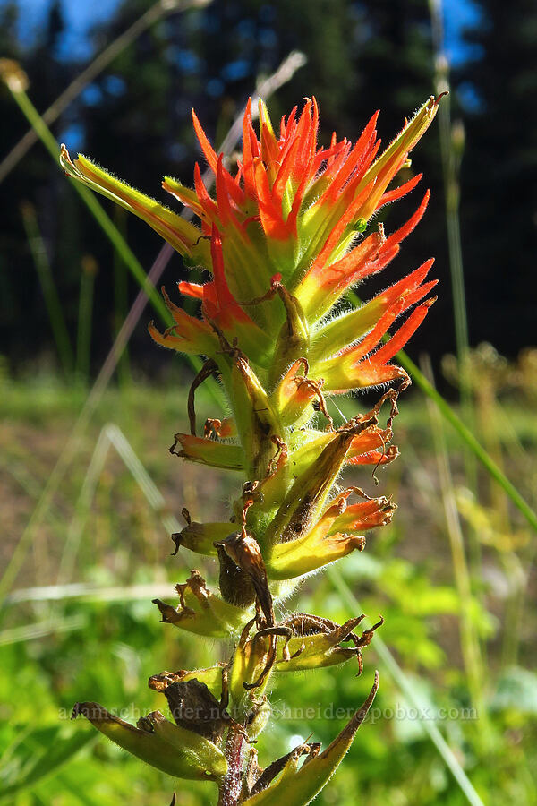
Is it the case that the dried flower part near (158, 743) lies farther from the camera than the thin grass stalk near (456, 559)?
no
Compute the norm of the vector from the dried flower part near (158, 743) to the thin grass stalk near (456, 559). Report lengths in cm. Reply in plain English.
Approximately 14.7 centimetres.
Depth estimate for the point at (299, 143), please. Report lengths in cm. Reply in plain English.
Maybe 15.1 centimetres.
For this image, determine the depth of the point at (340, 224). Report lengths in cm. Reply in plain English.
14.9 centimetres or so.
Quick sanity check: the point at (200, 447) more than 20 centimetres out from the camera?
no
